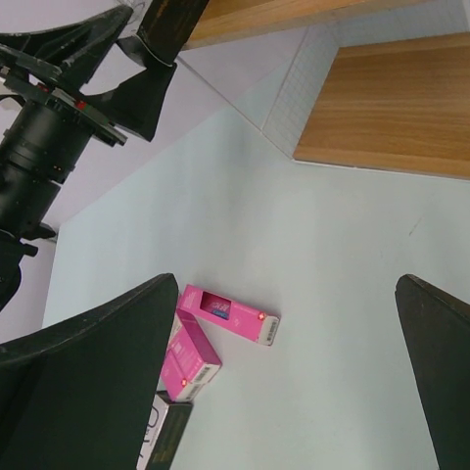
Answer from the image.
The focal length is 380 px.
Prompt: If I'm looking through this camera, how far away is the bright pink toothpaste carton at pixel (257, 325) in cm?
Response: 46.6 cm.

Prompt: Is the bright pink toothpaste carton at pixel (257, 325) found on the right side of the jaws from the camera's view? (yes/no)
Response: No.

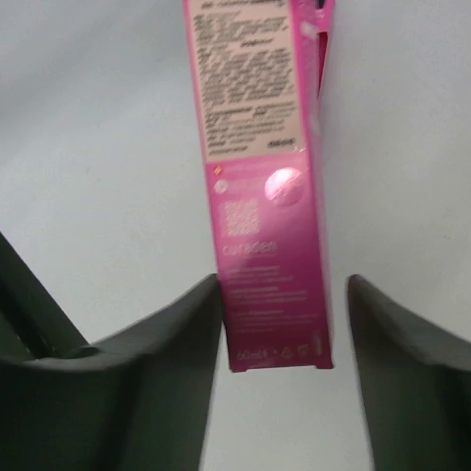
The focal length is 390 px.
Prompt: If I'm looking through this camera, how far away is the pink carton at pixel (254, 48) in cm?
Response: 12.6 cm.

